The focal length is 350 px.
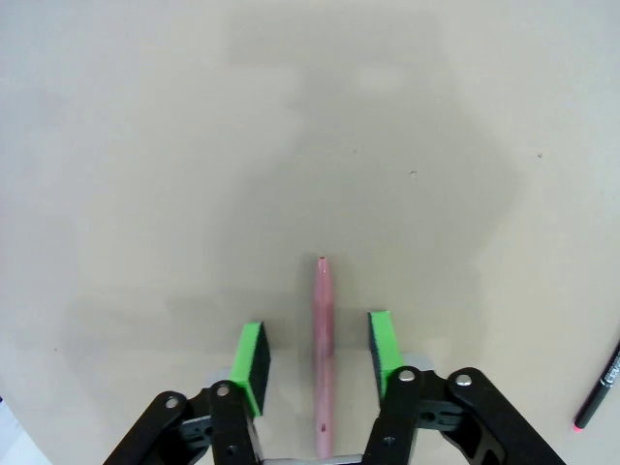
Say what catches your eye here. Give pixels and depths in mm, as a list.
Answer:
- red pen [322, 359]: 161 mm

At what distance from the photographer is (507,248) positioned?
0.138 metres

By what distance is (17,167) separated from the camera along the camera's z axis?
0.455ft

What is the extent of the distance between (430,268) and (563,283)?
0.246 feet

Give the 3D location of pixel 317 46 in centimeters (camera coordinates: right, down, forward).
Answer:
(0.2, -7.0, 11.5)

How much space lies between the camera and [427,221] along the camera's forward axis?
137mm

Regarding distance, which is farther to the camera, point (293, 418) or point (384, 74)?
point (293, 418)

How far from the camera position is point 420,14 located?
0.107 m

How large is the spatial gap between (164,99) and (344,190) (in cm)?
8.1

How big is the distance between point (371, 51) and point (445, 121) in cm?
3.8

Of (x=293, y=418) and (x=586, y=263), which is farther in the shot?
(x=293, y=418)

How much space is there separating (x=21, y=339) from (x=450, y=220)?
11.11 inches

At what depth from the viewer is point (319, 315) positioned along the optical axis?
0.152 meters

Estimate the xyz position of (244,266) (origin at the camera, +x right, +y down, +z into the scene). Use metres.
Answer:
(-0.029, 0.012, 0.149)

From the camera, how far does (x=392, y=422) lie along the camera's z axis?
8.3 cm

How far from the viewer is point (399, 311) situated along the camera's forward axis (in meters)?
0.153

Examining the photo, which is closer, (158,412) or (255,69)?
(158,412)

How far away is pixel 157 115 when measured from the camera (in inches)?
5.02
